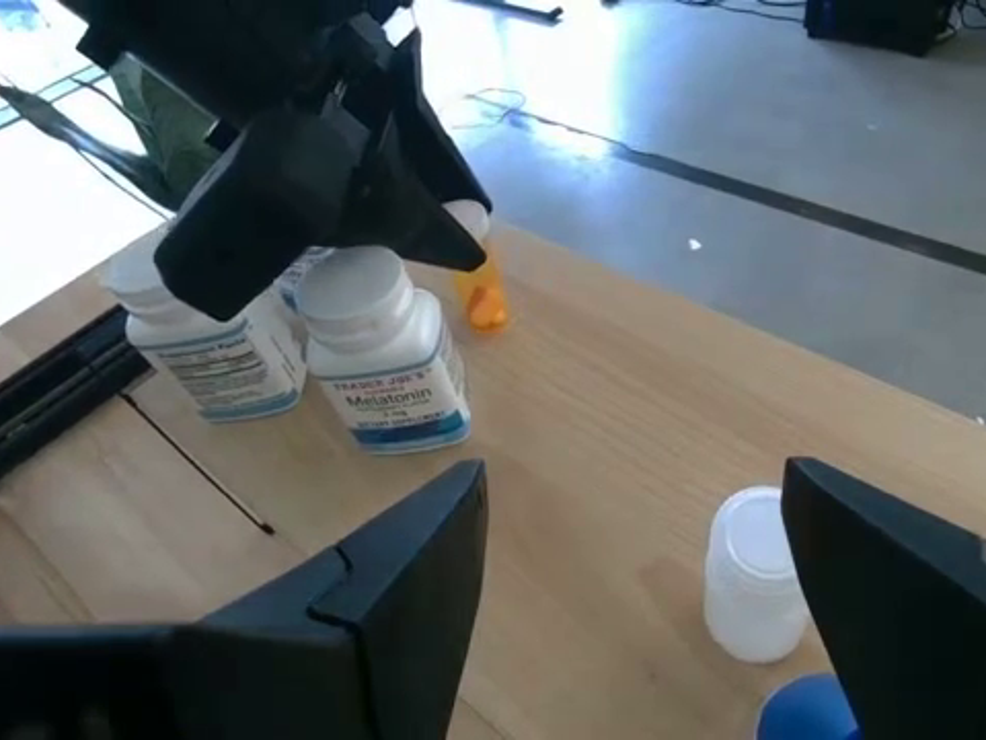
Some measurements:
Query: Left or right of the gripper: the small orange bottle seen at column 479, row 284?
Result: Left.
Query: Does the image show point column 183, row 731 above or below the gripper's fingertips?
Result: Below.
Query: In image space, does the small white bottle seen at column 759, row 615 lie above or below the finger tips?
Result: Below.
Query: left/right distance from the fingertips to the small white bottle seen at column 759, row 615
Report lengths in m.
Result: Right by 0.038 m.
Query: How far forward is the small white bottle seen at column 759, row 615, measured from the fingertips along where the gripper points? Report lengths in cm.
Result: 5.4 cm.
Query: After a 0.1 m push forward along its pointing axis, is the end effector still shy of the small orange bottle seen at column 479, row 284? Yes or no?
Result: Yes.
